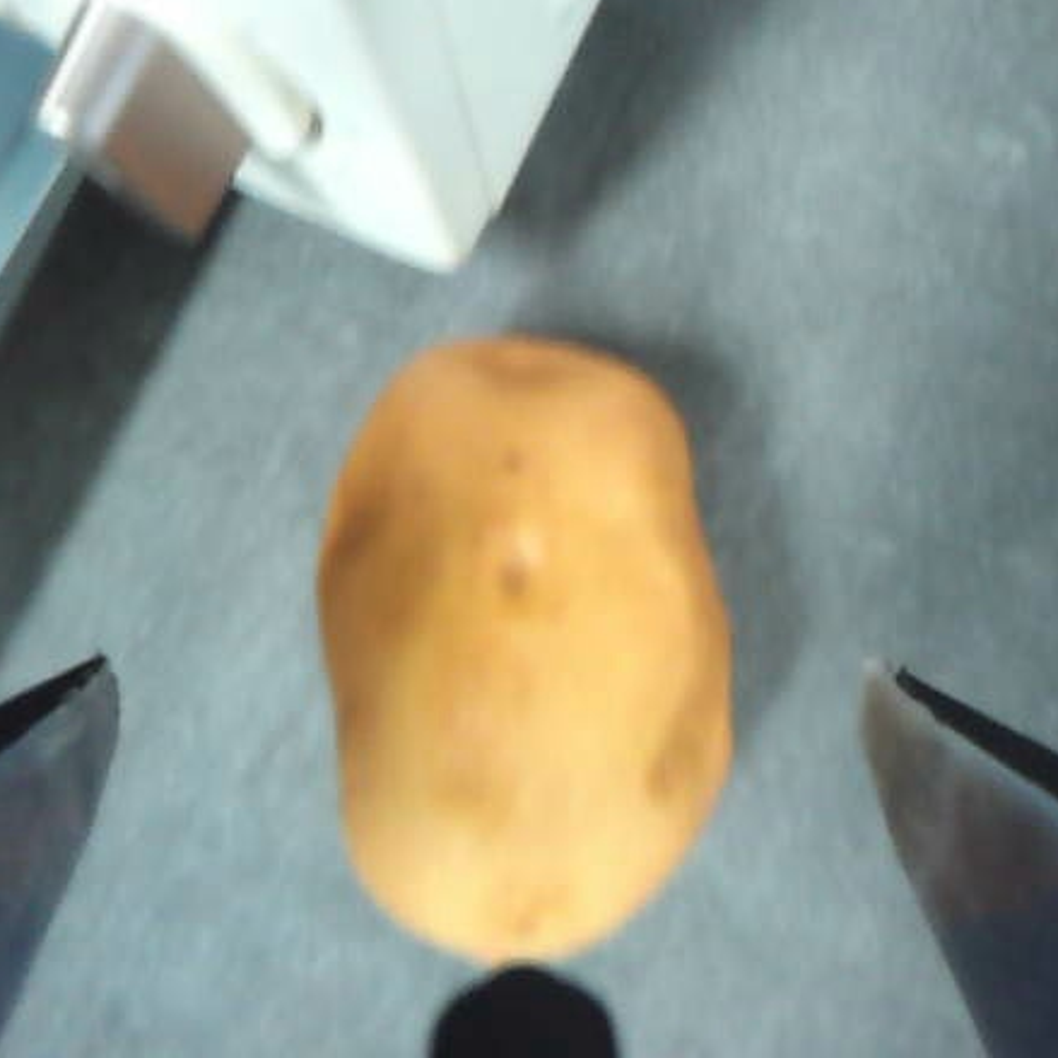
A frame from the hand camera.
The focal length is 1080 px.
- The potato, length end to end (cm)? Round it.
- roughly 9 cm
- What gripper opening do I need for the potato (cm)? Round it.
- roughly 6 cm
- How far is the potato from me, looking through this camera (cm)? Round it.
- roughly 15 cm
